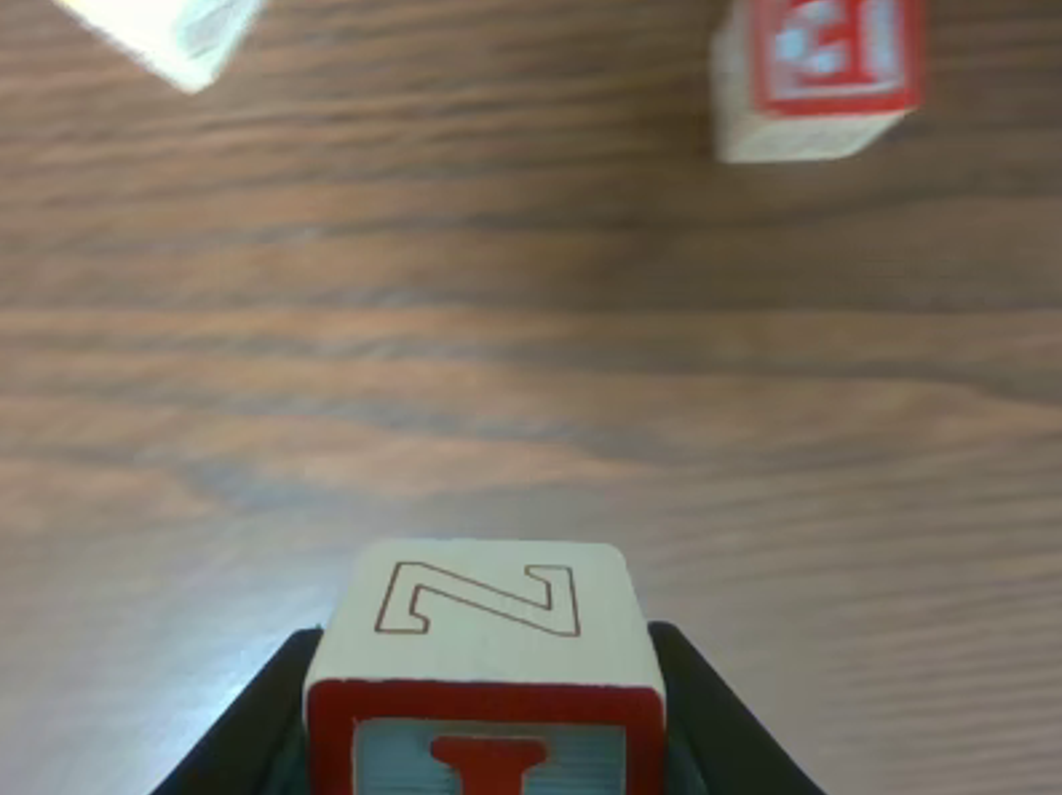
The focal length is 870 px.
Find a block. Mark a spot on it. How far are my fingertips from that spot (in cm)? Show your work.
Where the fingertips would meet: at (466, 697), depth ≈ 9.5 cm
Block: at (485, 699), depth ≈ 7.2 cm
Forward = object depth - fingertip depth = 7.2 - 9.5 = -2.3 cm
Right of the fingertips ≈ 0.2 cm
Down from the fingertips ≈ -0.8 cm
Straight-line distance = √(forward² + right² + down²) = √((-2.3)² + 0.2² + (-0.8)²) = 2.4 cm
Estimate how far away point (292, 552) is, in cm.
19.8
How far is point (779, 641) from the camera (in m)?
0.189
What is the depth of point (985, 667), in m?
0.185
